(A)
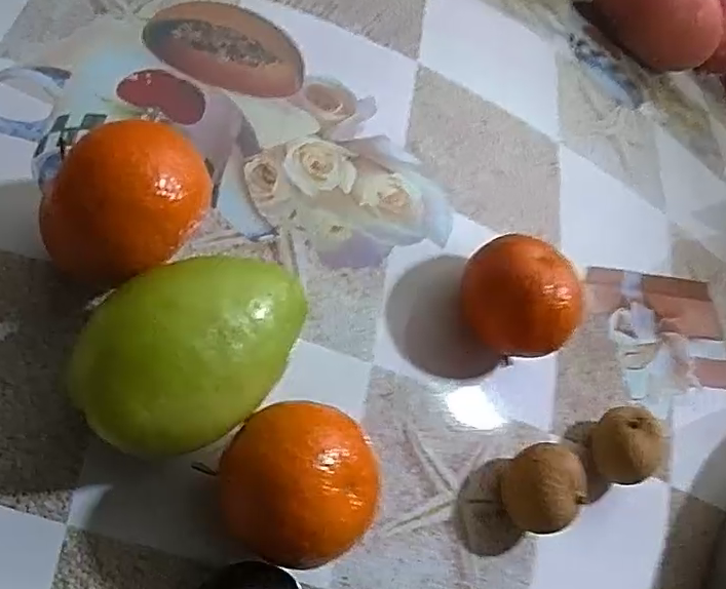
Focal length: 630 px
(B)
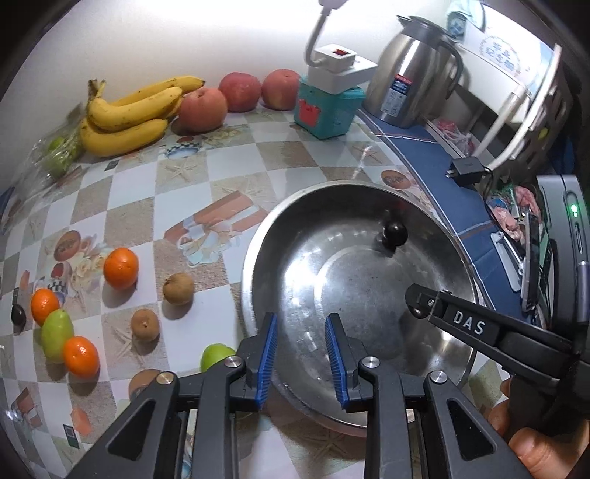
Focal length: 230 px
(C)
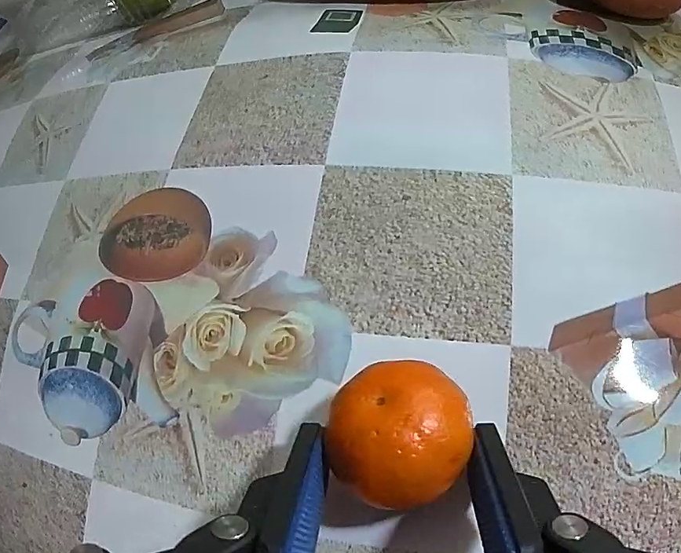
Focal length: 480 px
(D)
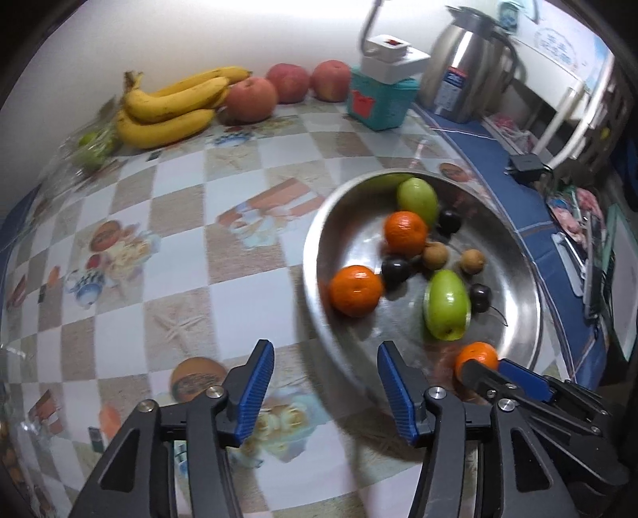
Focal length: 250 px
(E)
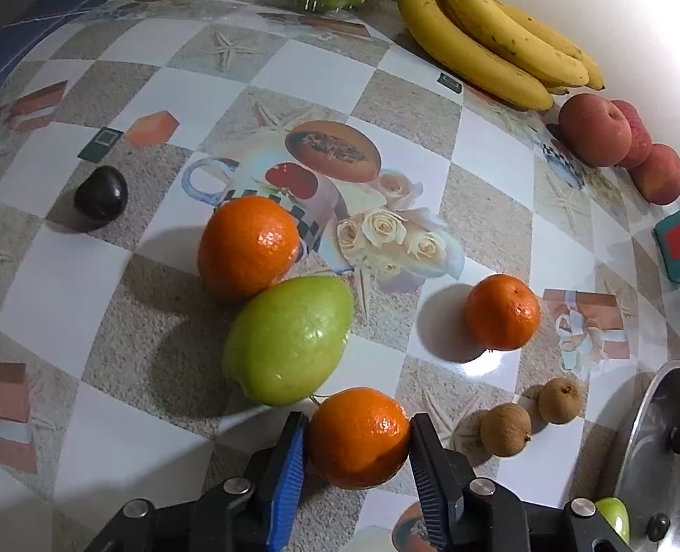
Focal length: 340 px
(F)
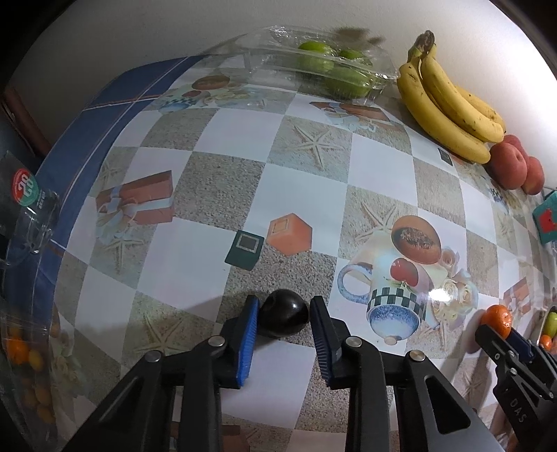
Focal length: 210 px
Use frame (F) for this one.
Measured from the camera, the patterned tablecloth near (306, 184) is 156 mm away.
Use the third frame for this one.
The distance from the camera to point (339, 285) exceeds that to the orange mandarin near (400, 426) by 52 mm.
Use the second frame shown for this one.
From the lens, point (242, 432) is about 131 mm away.
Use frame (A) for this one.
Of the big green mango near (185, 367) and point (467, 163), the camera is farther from point (467, 163).
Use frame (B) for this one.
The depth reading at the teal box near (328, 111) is 256 mm.
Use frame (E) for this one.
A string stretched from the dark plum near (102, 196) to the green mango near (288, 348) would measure 110 mm.
